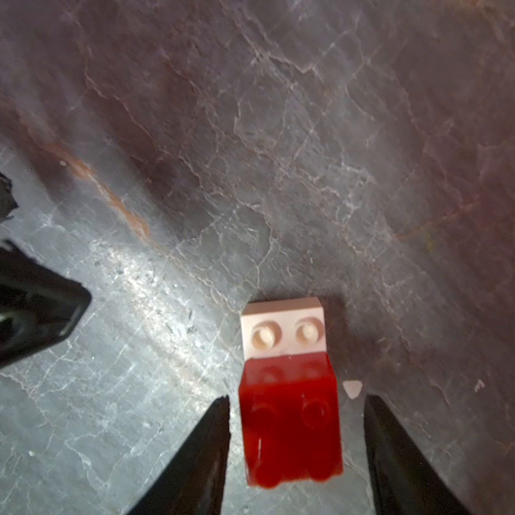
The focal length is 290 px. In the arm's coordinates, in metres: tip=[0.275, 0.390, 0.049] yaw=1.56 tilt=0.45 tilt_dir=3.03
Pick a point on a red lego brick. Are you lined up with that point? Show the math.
Red lego brick: at (288, 390)
Going straight down, the gripper lands at: (294, 417)
Offset right in the image ≈ -0.003 m
Offset up in the image ≈ 0.009 m
Image right, in the arm's axes = (cos(yaw), sin(yaw)) = (cos(1.56), sin(1.56)) = (0.011, 1.000)
Image up, in the arm's axes = (-sin(yaw), cos(yaw)) = (-1.000, 0.011)
Move = offset right × image right + offset up × image up = -0.003 × (0.011, 1.000) + 0.009 × (-1.000, 0.011) = (-0.009, -0.003) m
New position = tip + move = (0.275, 0.390) + (-0.009, -0.003) = (0.266, 0.387) m
Distance to move = √((-0.009)² + (-0.003)²) = 0.009 m
Lined up (within 0.02 m)? 0.009 < 0.02, so yes
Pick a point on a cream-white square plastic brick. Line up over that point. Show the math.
Cream-white square plastic brick: at (282, 326)
Going straight down, the gripper lands at: (294, 417)
Offset right in the image ≈ -0.004 m
Offset up in the image ≈ 0.024 m
Image right, in the arm's axes = (cos(yaw), sin(yaw)) = (cos(1.56), sin(1.56)) = (0.011, 1.000)
Image up, in the arm's axes = (-sin(yaw), cos(yaw)) = (-1.000, 0.011)
Move = offset right × image right + offset up × image up = -0.004 × (0.011, 1.000) + 0.024 × (-1.000, 0.011) = (-0.024, -0.004) m
New position = tip + move = (0.275, 0.390) + (-0.024, -0.004) = (0.251, 0.386) m
Distance to move = √((-0.024)² + (-0.004)²) = 0.024 m
Already lined up (within 0.02 m)? 0.024 ≥ 0.02, so no
